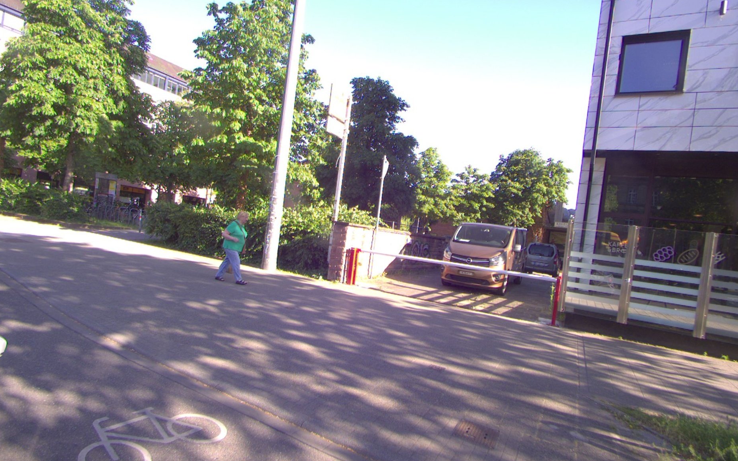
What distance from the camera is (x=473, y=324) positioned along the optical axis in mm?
7266

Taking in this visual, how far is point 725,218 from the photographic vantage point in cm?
1301

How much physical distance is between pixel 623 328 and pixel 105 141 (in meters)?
22.4

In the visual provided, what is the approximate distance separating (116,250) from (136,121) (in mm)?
12419

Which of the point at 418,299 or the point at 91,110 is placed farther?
the point at 91,110

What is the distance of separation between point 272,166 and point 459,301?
312 inches

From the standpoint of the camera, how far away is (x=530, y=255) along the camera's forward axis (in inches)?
843

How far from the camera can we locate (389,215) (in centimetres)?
4527

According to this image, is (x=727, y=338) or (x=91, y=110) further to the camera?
(x=91, y=110)

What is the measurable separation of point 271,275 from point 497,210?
2867 centimetres

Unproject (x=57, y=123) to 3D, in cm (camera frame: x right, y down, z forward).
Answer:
(-1410, -467, 1807)

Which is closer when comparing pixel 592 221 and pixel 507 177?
pixel 592 221

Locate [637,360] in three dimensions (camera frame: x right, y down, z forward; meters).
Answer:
(4.15, 1.93, 5.96)

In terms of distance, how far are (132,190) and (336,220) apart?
60.1 m

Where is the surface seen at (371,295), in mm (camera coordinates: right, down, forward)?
(71, 1470, 9149)

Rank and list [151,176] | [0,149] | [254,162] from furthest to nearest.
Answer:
1. [151,176]
2. [0,149]
3. [254,162]

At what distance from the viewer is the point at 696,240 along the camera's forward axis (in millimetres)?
19066

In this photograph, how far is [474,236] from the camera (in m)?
12.9

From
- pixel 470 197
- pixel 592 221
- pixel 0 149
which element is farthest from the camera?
pixel 470 197

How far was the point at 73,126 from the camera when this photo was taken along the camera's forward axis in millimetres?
18219

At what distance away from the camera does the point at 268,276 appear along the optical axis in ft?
33.4

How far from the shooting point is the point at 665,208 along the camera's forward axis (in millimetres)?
12370

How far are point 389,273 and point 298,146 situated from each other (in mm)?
6204
